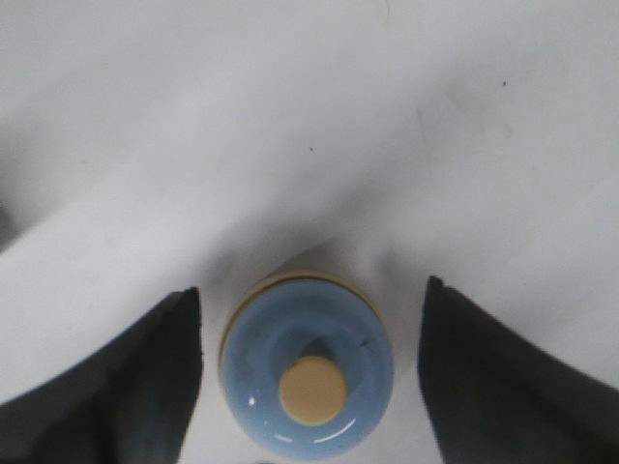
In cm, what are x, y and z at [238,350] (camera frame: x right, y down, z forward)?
(-2.2, 4.3, 14.6)

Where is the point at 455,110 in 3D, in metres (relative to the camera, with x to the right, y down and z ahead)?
(0.055, -0.038, 0.180)

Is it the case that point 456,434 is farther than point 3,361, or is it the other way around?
point 3,361

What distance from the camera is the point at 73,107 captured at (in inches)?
6.77

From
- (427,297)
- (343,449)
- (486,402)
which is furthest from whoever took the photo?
(343,449)

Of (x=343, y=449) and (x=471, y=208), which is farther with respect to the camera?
(x=471, y=208)

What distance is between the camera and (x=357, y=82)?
17.7 centimetres

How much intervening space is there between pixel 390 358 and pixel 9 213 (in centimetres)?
14.2

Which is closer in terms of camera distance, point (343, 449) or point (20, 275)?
point (343, 449)

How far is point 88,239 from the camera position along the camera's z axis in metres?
0.172

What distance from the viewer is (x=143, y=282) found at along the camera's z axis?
0.173 metres

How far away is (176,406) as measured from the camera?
0.105 meters

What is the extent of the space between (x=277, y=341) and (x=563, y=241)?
0.116m

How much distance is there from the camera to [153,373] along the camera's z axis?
0.094m

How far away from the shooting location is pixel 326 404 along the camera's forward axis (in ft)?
0.443

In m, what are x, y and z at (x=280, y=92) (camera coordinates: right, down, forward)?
(-0.011, -0.044, 0.176)

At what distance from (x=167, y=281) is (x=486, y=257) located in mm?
119

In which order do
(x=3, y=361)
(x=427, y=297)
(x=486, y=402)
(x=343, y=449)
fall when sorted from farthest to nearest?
(x=3, y=361) → (x=343, y=449) → (x=427, y=297) → (x=486, y=402)

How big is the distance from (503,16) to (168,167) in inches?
5.41

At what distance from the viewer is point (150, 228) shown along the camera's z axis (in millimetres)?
173

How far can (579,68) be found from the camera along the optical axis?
0.182 m

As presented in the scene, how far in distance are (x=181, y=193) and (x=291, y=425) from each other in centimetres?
8.8

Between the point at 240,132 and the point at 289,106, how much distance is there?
0.068 feet
